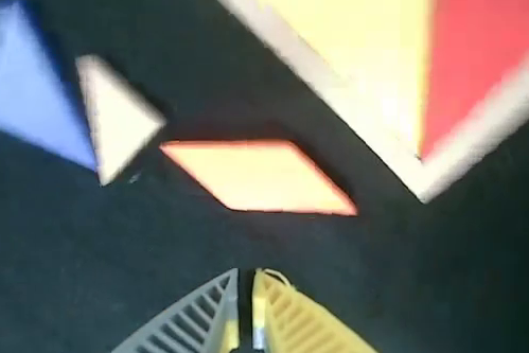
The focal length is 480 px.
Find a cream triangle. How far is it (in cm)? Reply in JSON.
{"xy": [117, 117], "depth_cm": 18.3}
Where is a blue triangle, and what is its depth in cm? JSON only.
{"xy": [32, 85], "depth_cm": 17.8}
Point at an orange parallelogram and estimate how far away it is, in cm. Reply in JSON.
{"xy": [261, 174], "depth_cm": 18.9}
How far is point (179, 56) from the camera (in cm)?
17.6
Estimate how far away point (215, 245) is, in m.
0.202
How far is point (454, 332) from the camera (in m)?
0.206
